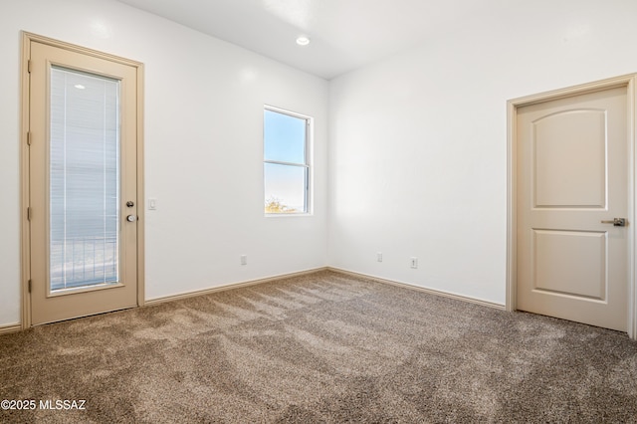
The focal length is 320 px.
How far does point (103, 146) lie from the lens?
10.2 feet

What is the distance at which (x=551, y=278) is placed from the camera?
3076mm

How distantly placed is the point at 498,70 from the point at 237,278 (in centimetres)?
375

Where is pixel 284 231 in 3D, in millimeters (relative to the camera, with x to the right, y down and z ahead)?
(-489, 277, 4609)

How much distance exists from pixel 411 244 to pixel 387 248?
0.37 meters

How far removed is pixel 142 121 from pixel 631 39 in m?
4.37

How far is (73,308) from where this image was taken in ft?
9.62

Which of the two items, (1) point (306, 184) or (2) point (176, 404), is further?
(1) point (306, 184)

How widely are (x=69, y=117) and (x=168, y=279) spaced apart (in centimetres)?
179

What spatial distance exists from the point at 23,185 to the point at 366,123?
3.80m

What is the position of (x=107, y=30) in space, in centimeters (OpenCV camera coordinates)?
(-201, -174, 309)

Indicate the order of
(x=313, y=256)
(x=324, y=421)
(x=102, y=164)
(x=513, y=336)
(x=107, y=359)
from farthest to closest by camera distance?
(x=313, y=256) → (x=102, y=164) → (x=513, y=336) → (x=107, y=359) → (x=324, y=421)

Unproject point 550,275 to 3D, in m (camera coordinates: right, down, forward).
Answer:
(2.22, 0.60, 3.08)

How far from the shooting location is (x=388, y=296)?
3.77 meters

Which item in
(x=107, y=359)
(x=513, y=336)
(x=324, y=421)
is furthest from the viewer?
(x=513, y=336)

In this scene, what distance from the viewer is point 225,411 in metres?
1.64

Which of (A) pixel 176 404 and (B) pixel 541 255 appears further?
(B) pixel 541 255

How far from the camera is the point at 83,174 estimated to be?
298cm

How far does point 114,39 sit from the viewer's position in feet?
10.3

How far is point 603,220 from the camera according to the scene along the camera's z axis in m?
2.79

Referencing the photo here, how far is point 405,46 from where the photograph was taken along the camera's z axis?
13.2 ft

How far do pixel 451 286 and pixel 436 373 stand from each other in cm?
186
